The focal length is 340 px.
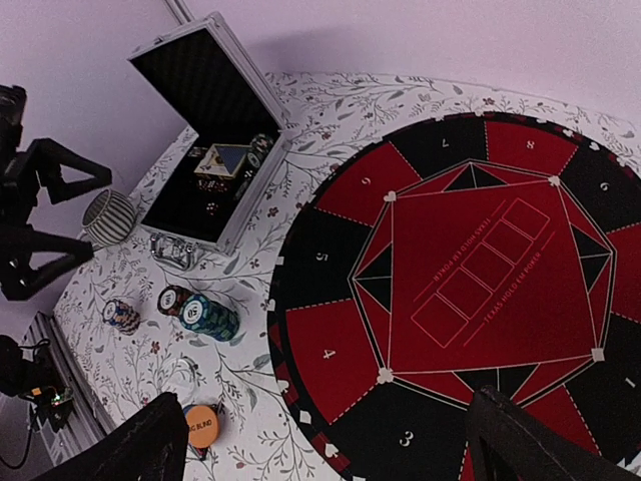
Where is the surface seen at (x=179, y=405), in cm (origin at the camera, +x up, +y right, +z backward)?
(-5.4, -4.6, -9.6)

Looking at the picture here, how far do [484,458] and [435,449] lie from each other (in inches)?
8.09

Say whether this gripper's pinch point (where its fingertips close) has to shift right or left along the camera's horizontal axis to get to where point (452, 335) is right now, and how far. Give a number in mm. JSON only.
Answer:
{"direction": "right", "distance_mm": 120}

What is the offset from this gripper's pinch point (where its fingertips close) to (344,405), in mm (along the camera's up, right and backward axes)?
(-104, 19, -201)

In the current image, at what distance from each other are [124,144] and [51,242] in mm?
577

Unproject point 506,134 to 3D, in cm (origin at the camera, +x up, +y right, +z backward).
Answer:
(13.7, 24.2, -39.2)

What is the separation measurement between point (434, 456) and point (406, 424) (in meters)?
0.04

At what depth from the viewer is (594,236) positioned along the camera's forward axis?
0.28 meters

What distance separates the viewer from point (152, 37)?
61.6 centimetres

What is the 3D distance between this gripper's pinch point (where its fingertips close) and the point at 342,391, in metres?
0.23

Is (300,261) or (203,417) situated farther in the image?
(300,261)

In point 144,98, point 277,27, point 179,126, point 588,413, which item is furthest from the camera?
point 179,126

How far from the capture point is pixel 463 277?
1.048 feet

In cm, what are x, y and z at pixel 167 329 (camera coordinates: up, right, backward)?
(-12.3, -21.0, -42.1)

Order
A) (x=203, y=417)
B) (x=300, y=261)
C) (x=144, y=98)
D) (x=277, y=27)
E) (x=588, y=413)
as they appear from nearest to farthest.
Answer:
1. (x=588, y=413)
2. (x=203, y=417)
3. (x=300, y=261)
4. (x=277, y=27)
5. (x=144, y=98)

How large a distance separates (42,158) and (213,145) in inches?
13.64

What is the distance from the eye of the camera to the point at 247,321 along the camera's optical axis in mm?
385

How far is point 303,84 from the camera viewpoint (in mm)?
625

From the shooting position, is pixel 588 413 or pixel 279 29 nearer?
pixel 588 413

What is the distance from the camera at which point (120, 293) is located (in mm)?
496

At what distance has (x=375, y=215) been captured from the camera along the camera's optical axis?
0.40 m

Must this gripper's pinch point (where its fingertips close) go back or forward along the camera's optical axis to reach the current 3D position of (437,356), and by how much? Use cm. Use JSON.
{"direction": "forward", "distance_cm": 19.6}

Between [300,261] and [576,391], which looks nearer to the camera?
[576,391]

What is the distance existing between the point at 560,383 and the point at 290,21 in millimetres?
674

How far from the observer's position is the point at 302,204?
0.45 metres

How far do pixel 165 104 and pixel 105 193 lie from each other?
282 mm

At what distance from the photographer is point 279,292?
0.39m
